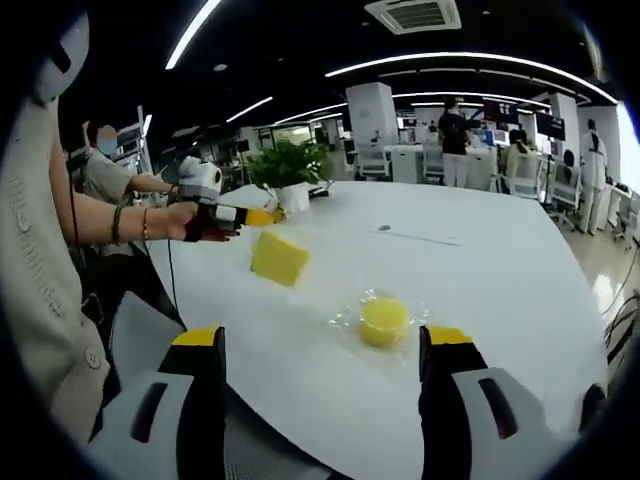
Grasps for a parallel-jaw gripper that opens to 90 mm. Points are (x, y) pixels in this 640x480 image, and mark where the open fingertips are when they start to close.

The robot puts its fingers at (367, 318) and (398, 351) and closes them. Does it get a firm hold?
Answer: No

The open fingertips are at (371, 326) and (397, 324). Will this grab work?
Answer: No

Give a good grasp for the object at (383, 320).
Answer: [[358, 325], [410, 325]]

